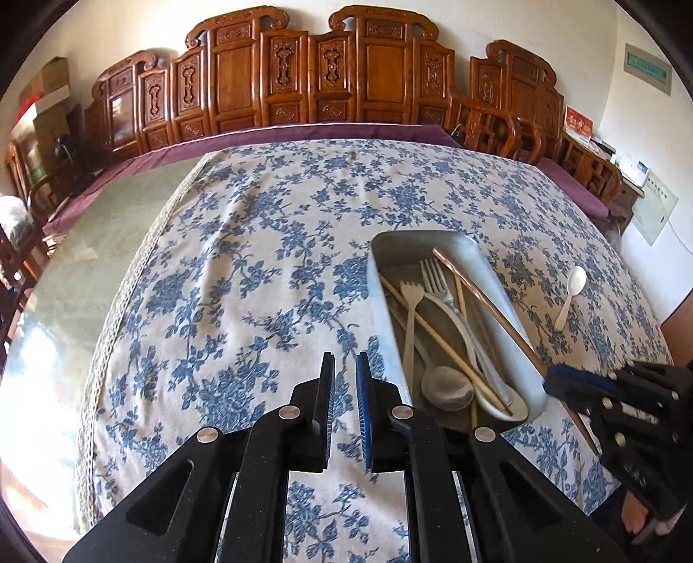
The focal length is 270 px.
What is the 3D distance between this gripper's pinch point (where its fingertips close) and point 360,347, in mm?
115

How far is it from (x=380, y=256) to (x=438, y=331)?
0.101 m

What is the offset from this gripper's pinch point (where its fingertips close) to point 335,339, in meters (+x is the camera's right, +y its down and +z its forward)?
(-0.009, 0.007, 0.117)

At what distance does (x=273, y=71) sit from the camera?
867 millimetres

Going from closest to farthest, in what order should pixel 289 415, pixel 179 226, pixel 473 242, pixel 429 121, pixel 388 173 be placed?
pixel 289 415
pixel 473 242
pixel 179 226
pixel 388 173
pixel 429 121

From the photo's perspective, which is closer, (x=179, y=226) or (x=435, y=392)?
(x=435, y=392)

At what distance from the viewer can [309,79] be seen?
2.990 feet

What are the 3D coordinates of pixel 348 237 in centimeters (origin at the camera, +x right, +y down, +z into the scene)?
(0.3, -7.5, 34.0)

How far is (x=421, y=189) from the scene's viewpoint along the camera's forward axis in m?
0.433

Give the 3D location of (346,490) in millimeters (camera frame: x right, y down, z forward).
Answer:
(1, 149, 163)

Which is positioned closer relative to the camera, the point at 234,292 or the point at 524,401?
the point at 524,401

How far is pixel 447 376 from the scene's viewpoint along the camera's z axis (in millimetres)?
211

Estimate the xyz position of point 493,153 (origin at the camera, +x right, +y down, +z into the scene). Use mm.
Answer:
(549, -525, 779)

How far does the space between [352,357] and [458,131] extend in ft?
3.909

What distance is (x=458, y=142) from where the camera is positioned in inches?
38.31

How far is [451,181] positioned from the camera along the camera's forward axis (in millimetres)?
468

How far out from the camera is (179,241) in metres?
0.332

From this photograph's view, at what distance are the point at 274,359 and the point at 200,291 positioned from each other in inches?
4.94

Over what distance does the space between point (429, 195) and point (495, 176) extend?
25.4cm

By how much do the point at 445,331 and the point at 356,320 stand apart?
8.7cm

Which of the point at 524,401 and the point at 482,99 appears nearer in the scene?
the point at 524,401

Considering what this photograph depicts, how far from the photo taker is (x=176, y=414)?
18.9 cm

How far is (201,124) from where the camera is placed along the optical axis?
0.973 m

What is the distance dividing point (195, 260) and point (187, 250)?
0.104 feet

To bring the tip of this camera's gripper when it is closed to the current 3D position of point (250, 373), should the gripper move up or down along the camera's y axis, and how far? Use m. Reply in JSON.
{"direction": "down", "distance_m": 0.037}

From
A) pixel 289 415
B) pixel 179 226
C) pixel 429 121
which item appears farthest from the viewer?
pixel 429 121

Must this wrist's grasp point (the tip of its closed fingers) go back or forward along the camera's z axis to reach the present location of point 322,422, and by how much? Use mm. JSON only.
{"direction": "back", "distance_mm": 51}
